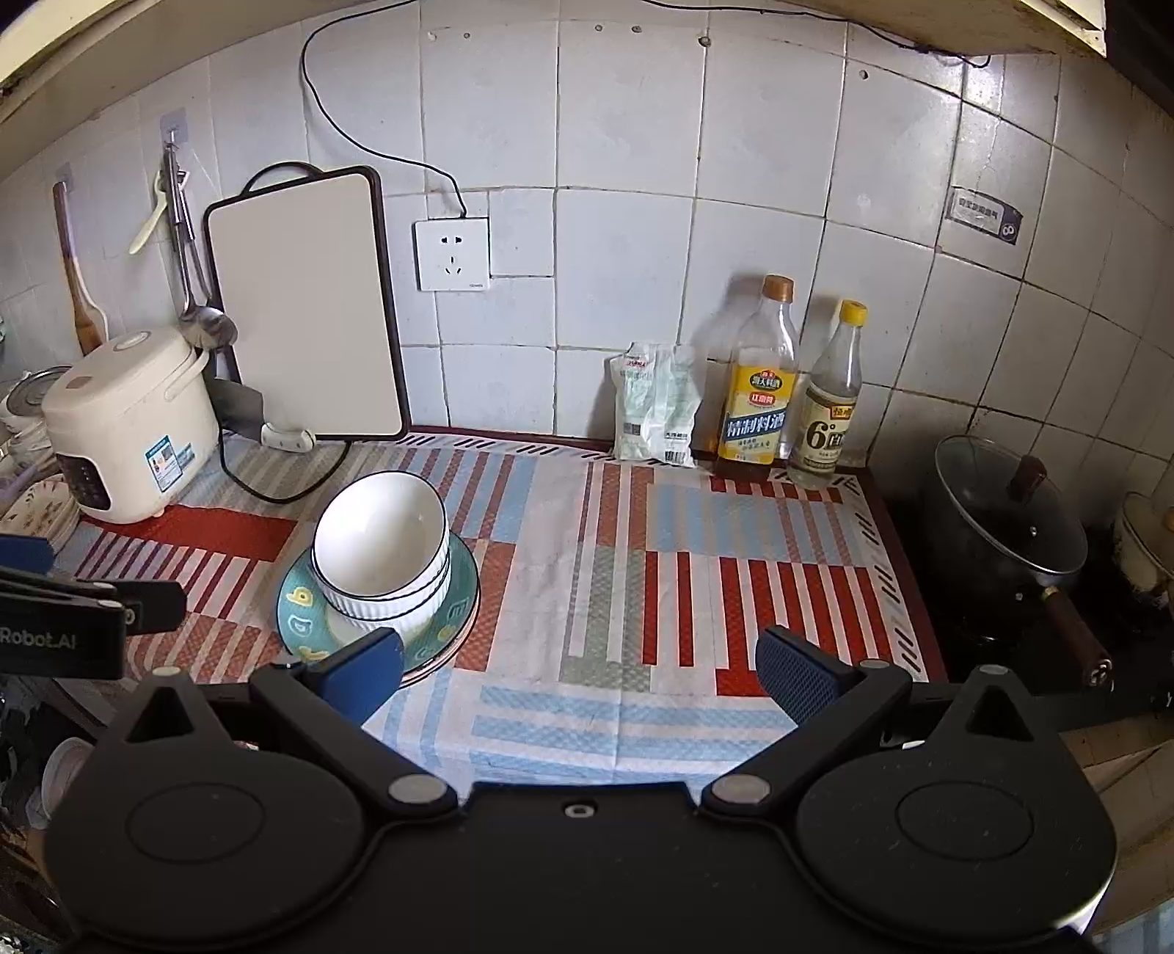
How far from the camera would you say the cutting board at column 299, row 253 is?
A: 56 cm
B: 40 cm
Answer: A
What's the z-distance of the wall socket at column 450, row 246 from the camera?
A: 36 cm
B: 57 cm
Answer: B
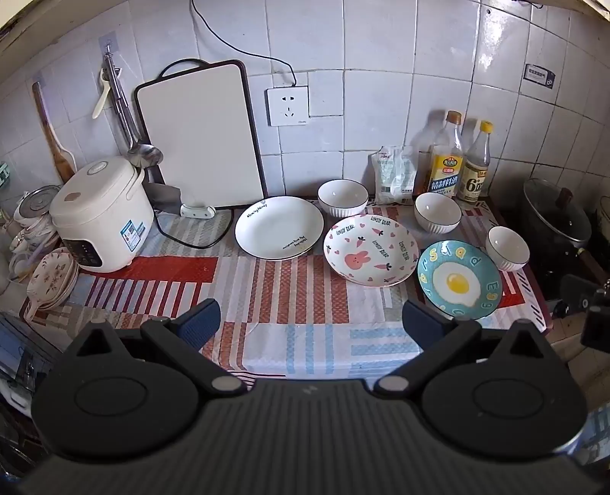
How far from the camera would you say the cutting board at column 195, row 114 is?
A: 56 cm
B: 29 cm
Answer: A
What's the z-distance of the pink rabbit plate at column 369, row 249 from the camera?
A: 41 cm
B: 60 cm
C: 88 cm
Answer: B
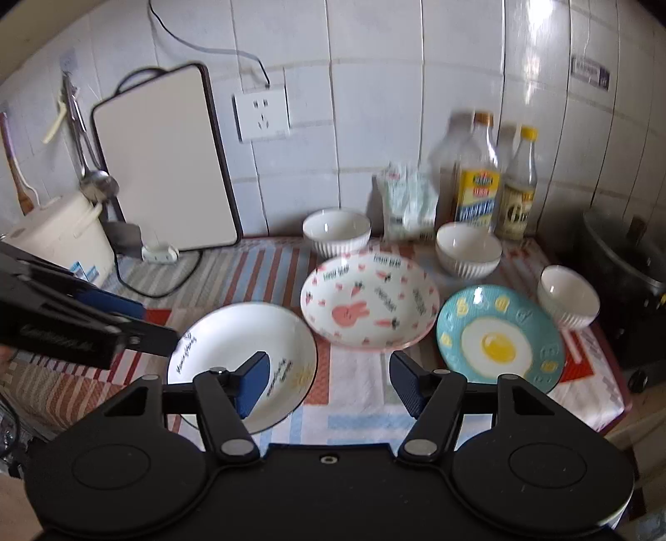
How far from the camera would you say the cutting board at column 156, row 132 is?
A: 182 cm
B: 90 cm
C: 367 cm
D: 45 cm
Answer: D
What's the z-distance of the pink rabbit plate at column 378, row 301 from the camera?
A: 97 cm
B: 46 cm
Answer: B
